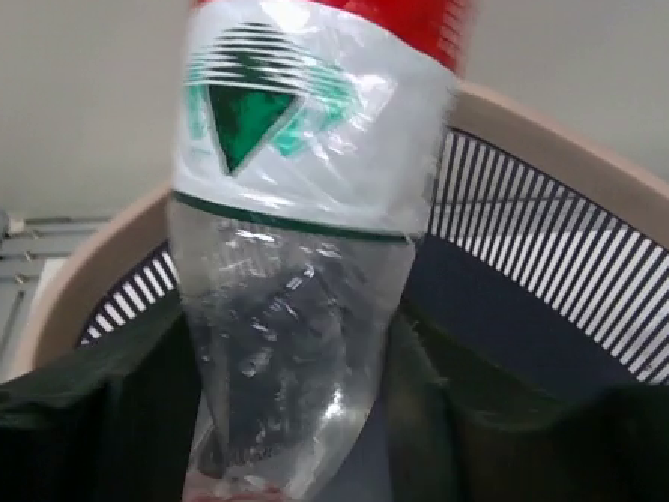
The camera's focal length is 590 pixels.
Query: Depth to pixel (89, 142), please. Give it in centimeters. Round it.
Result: approximately 57 centimeters
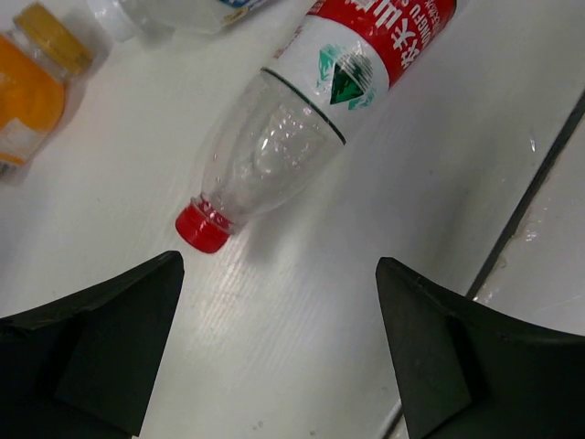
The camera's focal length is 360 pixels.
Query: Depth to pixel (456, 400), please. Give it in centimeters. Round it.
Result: approximately 8 centimeters
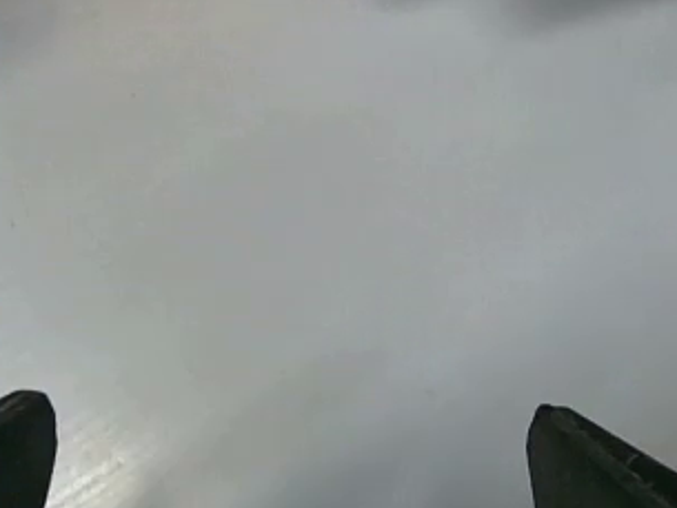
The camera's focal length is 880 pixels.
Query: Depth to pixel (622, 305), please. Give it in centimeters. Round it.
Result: approximately 32 centimeters
